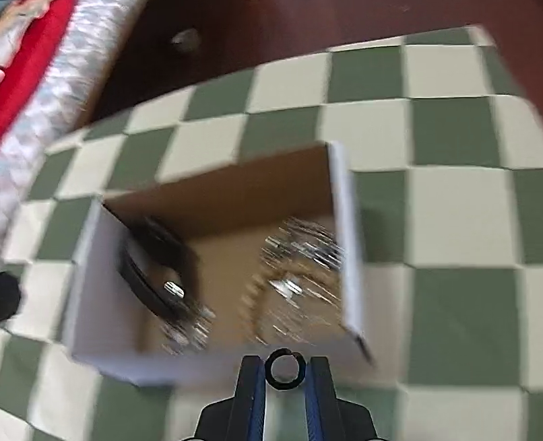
In terms of distance to the camera, between point (x=409, y=403) and point (x=290, y=71) the larger belongs to point (x=290, y=71).
